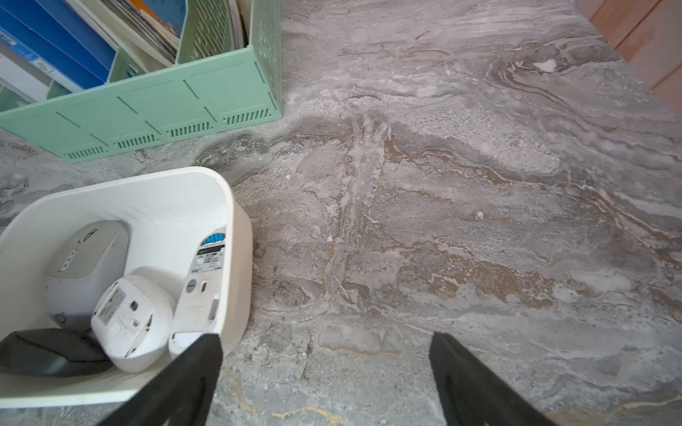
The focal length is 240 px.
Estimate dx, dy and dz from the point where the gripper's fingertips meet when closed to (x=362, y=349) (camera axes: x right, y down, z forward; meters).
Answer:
(0.029, 0.060, 0.107)

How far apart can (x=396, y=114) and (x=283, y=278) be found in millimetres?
216

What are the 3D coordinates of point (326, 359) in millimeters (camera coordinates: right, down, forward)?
(-1, 120, 204)

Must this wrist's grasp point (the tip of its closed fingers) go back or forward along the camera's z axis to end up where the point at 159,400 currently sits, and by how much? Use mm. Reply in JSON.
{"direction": "back", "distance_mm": 32}

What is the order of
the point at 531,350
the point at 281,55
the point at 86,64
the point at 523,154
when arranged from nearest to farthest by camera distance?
the point at 531,350 < the point at 523,154 < the point at 86,64 < the point at 281,55

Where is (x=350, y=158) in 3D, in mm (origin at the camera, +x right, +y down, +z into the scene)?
(26, -55, 272)

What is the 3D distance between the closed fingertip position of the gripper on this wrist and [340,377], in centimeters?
13.0

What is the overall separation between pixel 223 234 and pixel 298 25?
33.3 centimetres

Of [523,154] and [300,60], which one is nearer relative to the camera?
[523,154]

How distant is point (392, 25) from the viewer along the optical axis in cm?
34.0

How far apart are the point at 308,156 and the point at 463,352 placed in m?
0.240

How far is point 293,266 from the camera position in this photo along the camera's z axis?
0.782ft

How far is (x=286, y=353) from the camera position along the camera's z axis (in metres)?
0.211

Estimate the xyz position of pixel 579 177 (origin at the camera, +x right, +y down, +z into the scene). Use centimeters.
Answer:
(23.4, -2.8, 22.1)

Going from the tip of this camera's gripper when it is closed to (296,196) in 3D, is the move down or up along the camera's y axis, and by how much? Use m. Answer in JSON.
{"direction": "up", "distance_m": 0.065}

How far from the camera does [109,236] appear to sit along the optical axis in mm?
260

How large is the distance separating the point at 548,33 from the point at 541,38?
0.011 metres

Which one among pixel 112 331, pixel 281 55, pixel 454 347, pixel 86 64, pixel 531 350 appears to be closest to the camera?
pixel 454 347

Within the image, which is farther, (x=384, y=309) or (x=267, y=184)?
(x=267, y=184)

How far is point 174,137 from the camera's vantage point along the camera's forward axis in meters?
0.320

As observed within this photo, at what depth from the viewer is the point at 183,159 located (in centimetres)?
31.5

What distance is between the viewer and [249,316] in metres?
0.228

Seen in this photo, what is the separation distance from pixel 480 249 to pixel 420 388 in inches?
4.74

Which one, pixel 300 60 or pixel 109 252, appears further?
pixel 300 60

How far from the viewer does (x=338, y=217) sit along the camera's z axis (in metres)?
0.248

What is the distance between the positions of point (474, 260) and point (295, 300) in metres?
0.166

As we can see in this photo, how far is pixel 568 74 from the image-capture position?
0.262m
